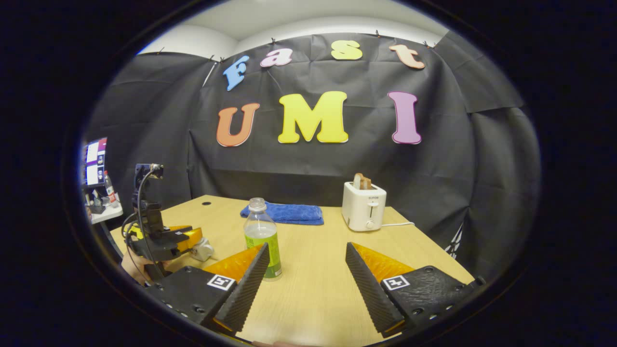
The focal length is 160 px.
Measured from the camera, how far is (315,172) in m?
0.753

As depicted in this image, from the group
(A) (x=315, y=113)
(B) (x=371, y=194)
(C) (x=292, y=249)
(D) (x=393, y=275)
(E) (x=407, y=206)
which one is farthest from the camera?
(A) (x=315, y=113)

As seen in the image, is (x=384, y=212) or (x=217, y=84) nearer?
(x=384, y=212)

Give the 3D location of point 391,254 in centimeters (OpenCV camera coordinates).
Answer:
(22.6, 24.6, 34.0)

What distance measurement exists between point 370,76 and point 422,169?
62.3 centimetres

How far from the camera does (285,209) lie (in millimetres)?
667

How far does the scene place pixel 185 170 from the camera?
37.96 inches

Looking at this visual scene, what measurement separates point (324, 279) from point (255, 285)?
0.263m

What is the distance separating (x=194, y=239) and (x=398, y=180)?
0.809 meters

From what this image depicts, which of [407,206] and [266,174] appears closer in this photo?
[407,206]

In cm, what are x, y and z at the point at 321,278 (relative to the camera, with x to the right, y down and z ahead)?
(2.4, 25.6, 27.4)

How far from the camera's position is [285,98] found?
0.773 m

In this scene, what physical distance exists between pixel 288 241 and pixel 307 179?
39.1 centimetres

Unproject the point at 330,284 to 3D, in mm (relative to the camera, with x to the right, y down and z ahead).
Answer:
(43, 260, 253)

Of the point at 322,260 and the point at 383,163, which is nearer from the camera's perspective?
the point at 322,260

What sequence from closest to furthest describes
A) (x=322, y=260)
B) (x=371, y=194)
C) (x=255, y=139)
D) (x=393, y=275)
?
1. (x=393, y=275)
2. (x=322, y=260)
3. (x=371, y=194)
4. (x=255, y=139)

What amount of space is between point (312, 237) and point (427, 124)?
760mm

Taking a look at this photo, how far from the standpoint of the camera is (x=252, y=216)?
0.256 metres

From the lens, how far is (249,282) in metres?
0.075

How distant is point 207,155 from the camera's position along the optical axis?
0.940m

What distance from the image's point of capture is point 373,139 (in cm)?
65.2

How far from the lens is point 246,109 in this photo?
851 mm

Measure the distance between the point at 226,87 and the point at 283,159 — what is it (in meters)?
0.889
